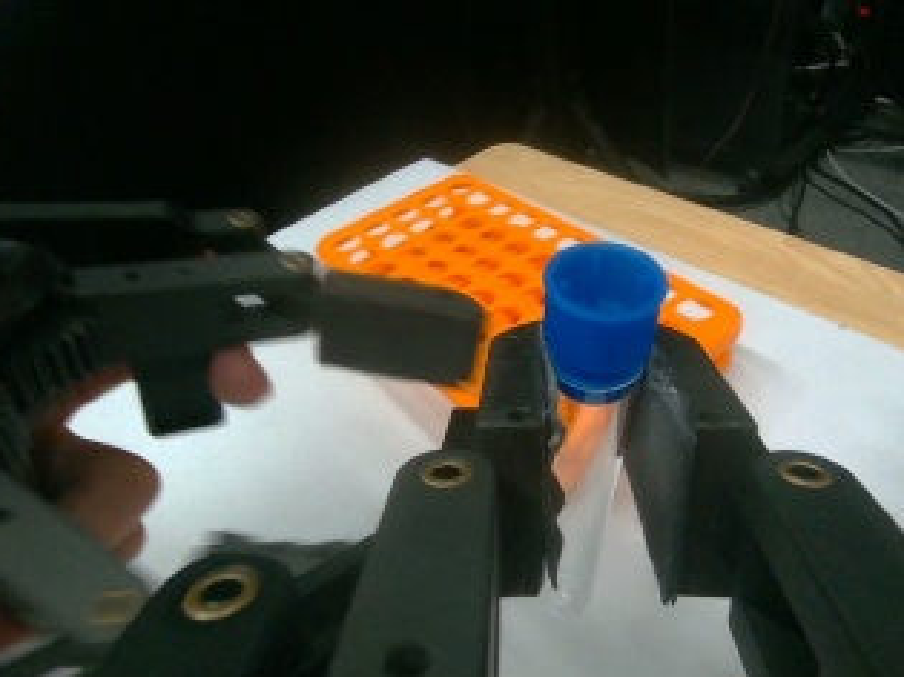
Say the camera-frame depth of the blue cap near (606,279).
Roughly 7 cm.

